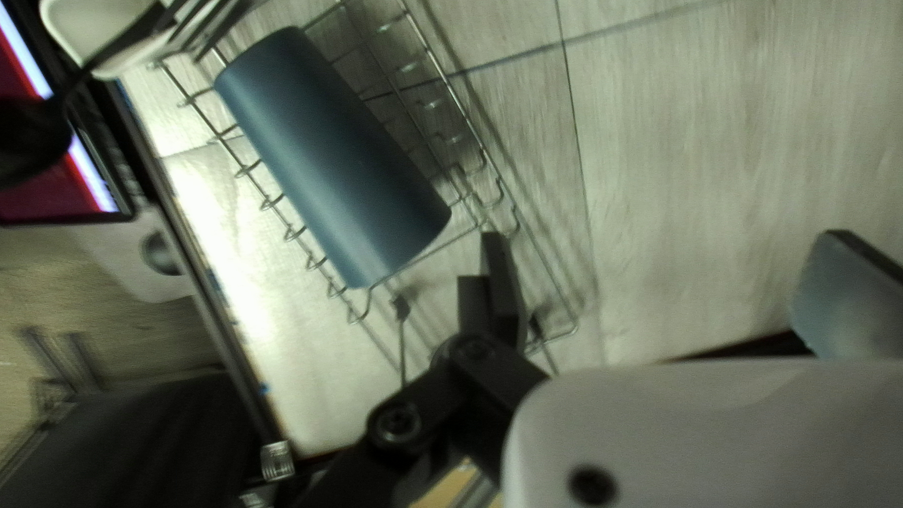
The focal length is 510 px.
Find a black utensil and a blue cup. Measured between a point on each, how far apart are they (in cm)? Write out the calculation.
Black utensil: at (32, 141), depth ≈ 22.4 cm
Blue cup: at (329, 160), depth ≈ 29.6 cm
Difference across the image ≈ 11.5 cm
Depth difference = 29.6 − 22.4 = 7.2 cm
Straight-line distance = √(difference across the image² + depth difference²) = √(11.5² + 7.2²) = 13.6 cm
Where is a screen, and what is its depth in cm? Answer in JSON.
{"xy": [38, 193], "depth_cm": 40.9}
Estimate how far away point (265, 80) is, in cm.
28.4
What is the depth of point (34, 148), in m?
0.223
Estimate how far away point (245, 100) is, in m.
0.288
